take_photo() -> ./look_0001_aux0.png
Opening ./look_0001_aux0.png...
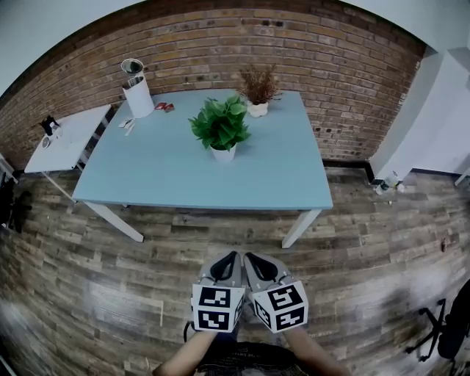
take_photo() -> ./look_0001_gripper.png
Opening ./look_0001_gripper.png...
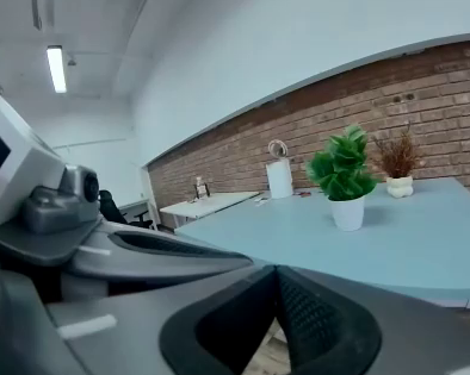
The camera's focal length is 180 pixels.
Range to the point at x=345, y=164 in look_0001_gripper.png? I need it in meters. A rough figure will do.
It's 0.4 metres away.
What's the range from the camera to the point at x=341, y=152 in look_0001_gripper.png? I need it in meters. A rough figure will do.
Its depth is about 0.4 metres.
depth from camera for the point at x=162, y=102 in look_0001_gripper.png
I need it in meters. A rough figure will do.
Roughly 2.3 metres.
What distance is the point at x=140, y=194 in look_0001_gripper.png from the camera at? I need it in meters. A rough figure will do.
It's 3.7 metres away.
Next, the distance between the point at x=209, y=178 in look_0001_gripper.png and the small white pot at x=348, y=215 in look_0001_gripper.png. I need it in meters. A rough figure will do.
Approximately 1.7 metres.
